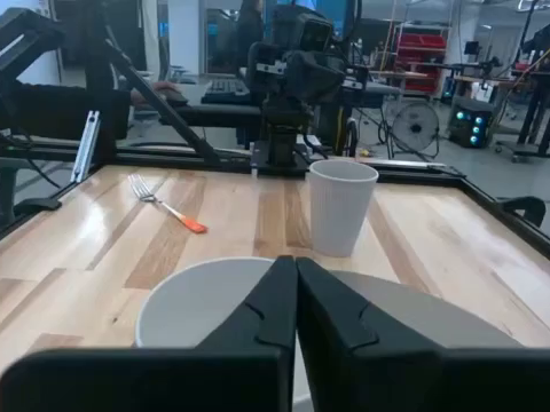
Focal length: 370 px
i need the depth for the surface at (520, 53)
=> 148.7 inches
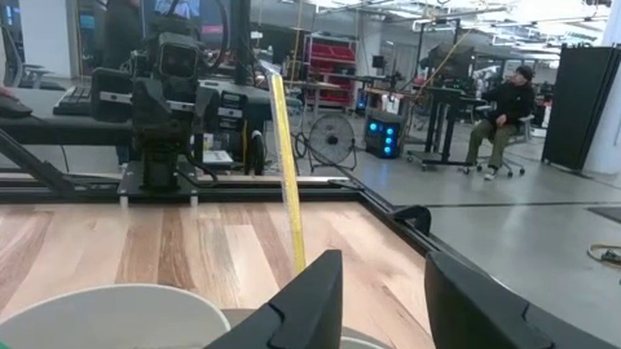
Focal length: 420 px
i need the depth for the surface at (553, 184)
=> 178.0 inches
